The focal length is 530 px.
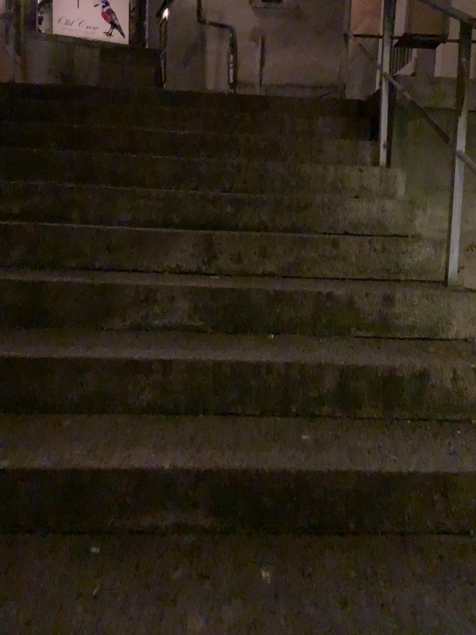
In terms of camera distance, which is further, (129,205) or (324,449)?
(129,205)

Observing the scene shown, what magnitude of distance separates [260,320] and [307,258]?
425mm

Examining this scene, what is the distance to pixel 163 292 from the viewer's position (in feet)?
5.72

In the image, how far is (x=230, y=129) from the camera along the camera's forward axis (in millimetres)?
3107

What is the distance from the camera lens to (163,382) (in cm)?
146

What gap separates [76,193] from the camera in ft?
7.75

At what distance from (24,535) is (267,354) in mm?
770

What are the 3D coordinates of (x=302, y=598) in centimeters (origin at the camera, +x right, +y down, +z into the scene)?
(13, 56, 102)

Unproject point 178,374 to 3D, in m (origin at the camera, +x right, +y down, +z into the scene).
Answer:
(-0.16, 0.18, 1.46)

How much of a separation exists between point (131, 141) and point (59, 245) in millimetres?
1106

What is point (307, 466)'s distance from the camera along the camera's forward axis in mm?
1212

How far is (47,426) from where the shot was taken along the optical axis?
4.46 ft

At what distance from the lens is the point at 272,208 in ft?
7.71

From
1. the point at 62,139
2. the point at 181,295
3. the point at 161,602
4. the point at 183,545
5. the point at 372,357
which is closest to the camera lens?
the point at 161,602

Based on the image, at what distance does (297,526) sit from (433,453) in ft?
1.31

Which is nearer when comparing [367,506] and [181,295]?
[367,506]

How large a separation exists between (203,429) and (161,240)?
37.4 inches

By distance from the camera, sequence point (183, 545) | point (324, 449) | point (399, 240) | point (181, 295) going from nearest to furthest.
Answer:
point (183, 545)
point (324, 449)
point (181, 295)
point (399, 240)

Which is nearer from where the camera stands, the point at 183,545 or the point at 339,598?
the point at 339,598

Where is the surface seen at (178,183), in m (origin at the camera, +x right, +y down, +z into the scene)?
(-0.28, -0.60, 2.50)

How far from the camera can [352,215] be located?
2357mm

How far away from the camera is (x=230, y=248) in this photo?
2.09 meters

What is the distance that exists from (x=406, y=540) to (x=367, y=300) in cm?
82
